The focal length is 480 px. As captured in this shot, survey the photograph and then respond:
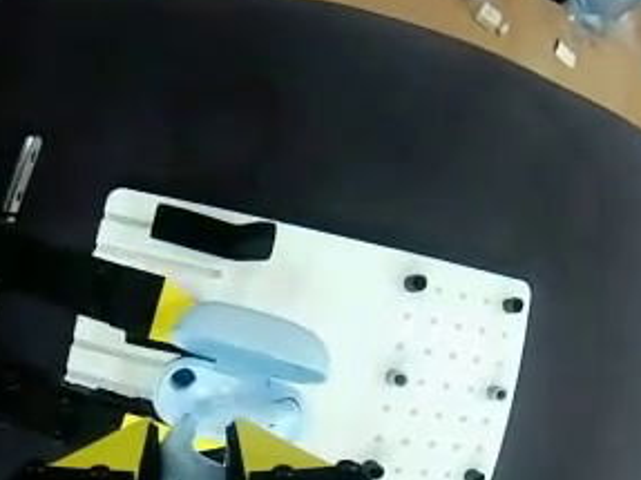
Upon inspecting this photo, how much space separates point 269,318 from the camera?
13.4cm

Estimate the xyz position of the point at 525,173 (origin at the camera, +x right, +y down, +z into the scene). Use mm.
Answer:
(165, -52, 347)

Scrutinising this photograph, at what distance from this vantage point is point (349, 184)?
0.31 meters

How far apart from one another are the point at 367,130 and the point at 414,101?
4.7 centimetres

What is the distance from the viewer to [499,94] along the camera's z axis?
35.4 cm

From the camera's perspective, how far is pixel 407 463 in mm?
284

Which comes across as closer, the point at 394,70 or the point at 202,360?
the point at 202,360

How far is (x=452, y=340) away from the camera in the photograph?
30.3 cm

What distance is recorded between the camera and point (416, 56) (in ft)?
1.12

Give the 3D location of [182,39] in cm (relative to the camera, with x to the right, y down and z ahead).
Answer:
(-9.2, -14.4, 30.3)

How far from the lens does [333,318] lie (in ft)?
0.94

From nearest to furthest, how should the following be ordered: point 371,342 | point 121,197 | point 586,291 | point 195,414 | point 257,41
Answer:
point 195,414 → point 121,197 → point 371,342 → point 257,41 → point 586,291

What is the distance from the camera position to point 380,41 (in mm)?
337

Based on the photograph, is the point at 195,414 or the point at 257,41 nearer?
the point at 195,414

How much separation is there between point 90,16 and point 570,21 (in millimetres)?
1677

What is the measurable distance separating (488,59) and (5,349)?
0.42 metres

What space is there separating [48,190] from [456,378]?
296mm

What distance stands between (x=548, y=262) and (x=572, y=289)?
3.4 cm

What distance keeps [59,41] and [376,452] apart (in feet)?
1.18

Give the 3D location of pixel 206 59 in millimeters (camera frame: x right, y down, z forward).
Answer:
(-74, -126, 304)

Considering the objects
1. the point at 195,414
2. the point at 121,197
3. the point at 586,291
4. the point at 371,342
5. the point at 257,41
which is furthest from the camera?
the point at 586,291

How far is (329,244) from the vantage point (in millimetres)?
294

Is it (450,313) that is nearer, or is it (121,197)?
(121,197)
